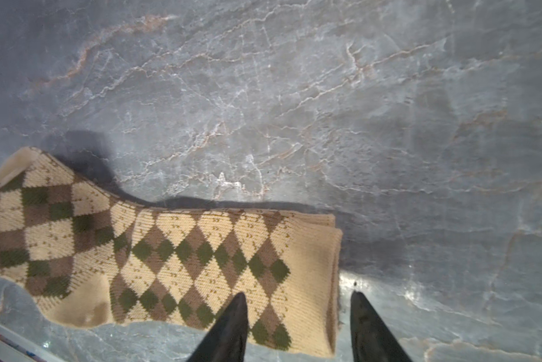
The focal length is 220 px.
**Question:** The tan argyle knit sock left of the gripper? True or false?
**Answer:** true

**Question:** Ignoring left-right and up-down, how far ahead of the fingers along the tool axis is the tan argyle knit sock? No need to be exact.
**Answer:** 7 centimeters

